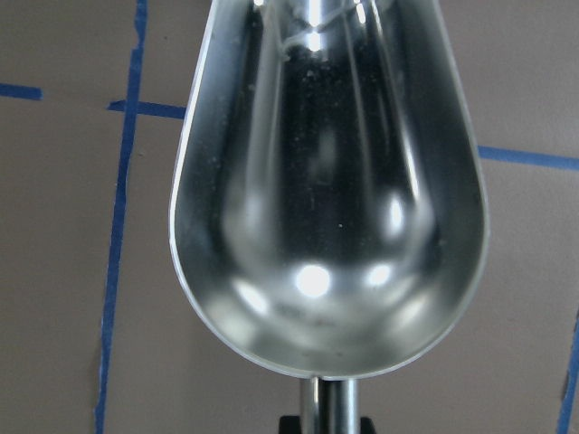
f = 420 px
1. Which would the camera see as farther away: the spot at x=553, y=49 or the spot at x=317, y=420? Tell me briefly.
The spot at x=553, y=49 lies farther out.
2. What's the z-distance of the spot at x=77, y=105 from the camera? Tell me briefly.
Around 33.8 cm.
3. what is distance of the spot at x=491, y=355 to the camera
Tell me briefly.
The depth is 36.4 cm.
